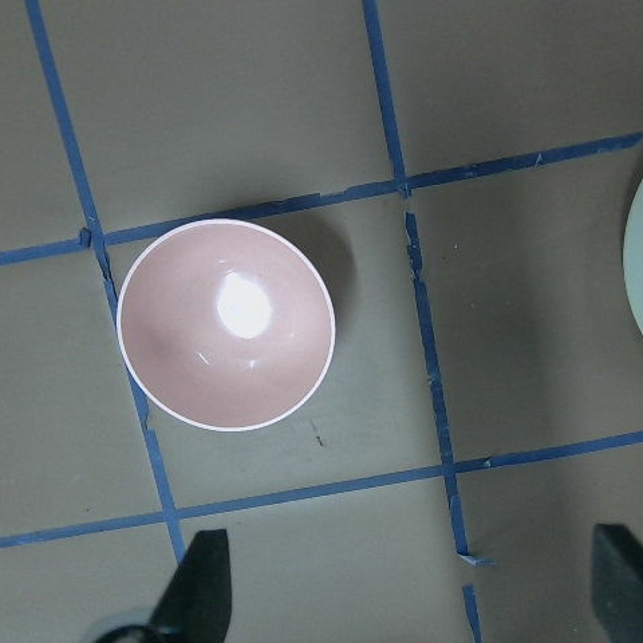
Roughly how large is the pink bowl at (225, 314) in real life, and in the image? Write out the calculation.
True size ≈ 14.7 cm
Edges: (118, 325), (334, 325)
Size in pixels = 334 − 118 = 216 px
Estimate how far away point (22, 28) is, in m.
0.447
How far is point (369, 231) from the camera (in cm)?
47.7
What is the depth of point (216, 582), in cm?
13.5
